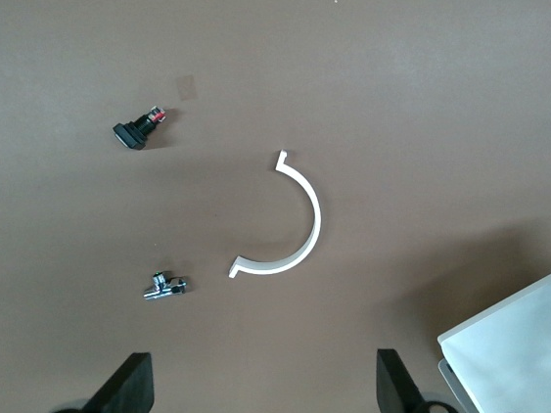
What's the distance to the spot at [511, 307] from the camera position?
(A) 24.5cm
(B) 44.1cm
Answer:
(B)
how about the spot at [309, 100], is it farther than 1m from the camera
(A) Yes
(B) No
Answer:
(B)
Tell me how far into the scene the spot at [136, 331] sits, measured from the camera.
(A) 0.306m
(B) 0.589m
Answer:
(B)
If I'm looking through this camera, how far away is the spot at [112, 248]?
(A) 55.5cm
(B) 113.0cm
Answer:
(A)
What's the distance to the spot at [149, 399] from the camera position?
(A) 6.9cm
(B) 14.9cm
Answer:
(B)
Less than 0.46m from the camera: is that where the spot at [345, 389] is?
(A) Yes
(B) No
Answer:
(B)
